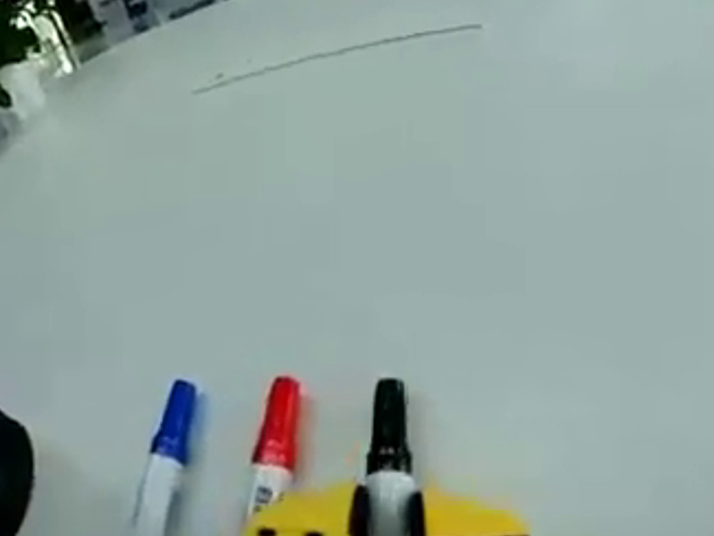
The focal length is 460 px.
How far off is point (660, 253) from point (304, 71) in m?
0.32

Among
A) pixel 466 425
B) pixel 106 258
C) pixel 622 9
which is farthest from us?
pixel 622 9

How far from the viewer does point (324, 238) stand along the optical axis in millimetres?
217

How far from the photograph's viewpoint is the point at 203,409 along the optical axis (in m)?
0.17

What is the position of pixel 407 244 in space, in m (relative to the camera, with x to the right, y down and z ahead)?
(0.022, -0.010, 0.199)

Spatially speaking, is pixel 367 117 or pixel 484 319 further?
pixel 367 117

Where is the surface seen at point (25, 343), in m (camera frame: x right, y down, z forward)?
(-0.207, 0.047, 0.230)

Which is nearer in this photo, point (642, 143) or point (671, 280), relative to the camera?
point (671, 280)

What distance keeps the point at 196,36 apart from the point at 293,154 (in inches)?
20.21

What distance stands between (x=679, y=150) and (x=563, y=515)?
0.20m

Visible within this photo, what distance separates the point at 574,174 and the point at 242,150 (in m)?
0.21

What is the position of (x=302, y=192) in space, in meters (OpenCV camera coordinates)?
(-0.030, -0.041, 0.248)

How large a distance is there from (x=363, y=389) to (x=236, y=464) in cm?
5.3

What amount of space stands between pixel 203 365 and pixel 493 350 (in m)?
0.12

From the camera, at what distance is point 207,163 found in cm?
30.5

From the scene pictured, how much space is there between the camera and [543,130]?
9.19 inches

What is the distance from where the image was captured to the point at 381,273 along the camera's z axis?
0.19 meters

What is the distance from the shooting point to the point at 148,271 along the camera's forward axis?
9.44 inches

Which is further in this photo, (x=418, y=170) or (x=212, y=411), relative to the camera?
(x=418, y=170)

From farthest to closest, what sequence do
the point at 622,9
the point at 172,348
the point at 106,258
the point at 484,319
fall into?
the point at 622,9
the point at 106,258
the point at 172,348
the point at 484,319

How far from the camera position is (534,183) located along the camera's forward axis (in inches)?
8.09

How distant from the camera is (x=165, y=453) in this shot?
0.14 meters

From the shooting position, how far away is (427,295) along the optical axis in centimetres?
17.8
